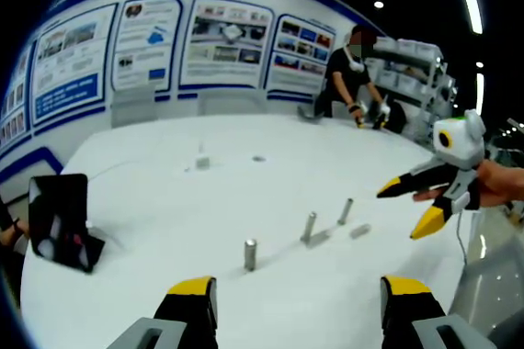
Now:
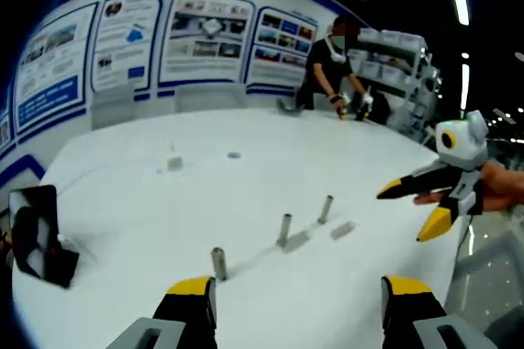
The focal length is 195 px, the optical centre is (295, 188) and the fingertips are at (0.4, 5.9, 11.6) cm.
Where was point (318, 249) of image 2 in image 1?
[337, 247]
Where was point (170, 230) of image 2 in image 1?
[199, 224]
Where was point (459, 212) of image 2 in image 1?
[452, 211]
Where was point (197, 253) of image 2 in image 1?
[225, 246]
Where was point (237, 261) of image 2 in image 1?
[264, 254]
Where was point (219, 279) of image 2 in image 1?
[246, 270]
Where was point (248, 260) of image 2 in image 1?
[272, 254]
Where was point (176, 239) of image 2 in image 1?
[205, 232]
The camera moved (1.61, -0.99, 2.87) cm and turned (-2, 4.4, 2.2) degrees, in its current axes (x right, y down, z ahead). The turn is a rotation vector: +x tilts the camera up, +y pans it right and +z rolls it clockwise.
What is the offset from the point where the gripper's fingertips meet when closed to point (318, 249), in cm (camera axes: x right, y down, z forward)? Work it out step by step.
Match in image 1: (337, 247)
Lens distortion: small
Corrected for the turn = (337, 247) rotated by (2, -4.4, -2.2) degrees = (323, 238)
Shift in y = 238 − 249 = -11 px
Pixels from centre = 238 − 188 = 50 px
Depth = (focal length × move down − pixels from centre × move ahead) / shift = (195 × (-0.99) − 50 × 2.87) / (-11) = (-193.05 − 143.5) / (-11) = -336.55 / (-11) = 30.6 cm
Right of the camera ≈ 3.7 cm
Down from the camera ≈ 9.9 cm
From the fingertips = (right, down, depth) − fingertips = (3.7, 9.9, 30.6) − (0.4, 5.9, 11.6) = (3.3, 4.0, 19.0) cm
Between the fingers? no
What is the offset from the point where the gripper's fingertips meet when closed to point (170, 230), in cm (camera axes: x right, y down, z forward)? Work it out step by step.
Match in image 1: (199, 224)
Lens distortion: too large to triangulate
Estimated depth ≈ 26.0 cm
Right of the camera ≈ -19.9 cm
Down from the camera ≈ 6.7 cm
From the fingertips = (right, down, depth) − fingertips = (-19.9, 6.7, 26.0) − (0.4, 5.9, 11.6) = (-20.3, 0.8, 14.4) cm
Between the fingers? no
